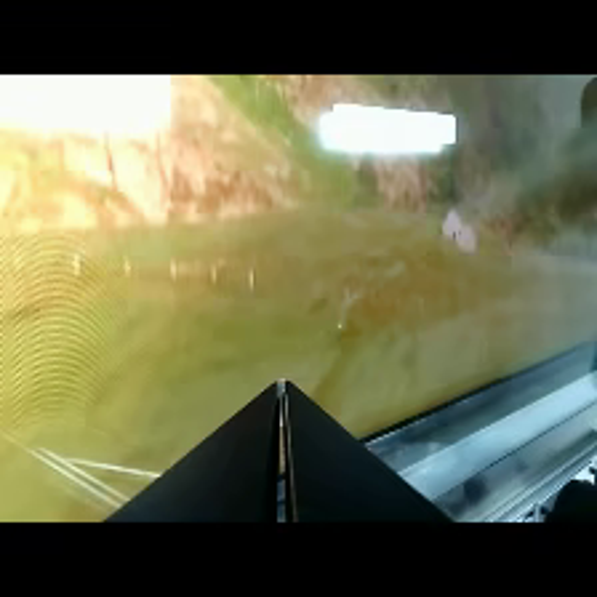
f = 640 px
1. depth of point 478,131
Answer in cm. A rough figure will do. Use a full sentence.
Judging by eye, point 478,131 is 54 cm from the camera.
2. Which sits further from the lens, point 489,246 or point 323,342? Use a full sentence.
Looking at point 323,342 and point 489,246, the one further back is point 489,246.
3. is point 310,179 nearer to camera compared to point 587,198
Yep
4. What is the depth value of point 235,334 (cm)? A rough figure will do. Use a full sentence.
The z-distance from the camera to point 235,334 is 38 cm.
5. Report the depth value at point 475,265. Answer in cm. A rough figure will do. Use a full sentence.
The scene depth at point 475,265 is 57 cm.
